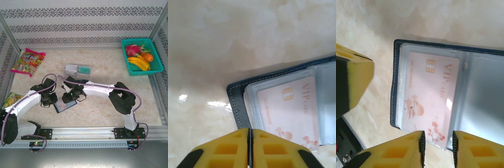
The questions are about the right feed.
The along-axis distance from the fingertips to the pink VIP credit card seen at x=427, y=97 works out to 5 cm.
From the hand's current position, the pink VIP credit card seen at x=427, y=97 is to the left.
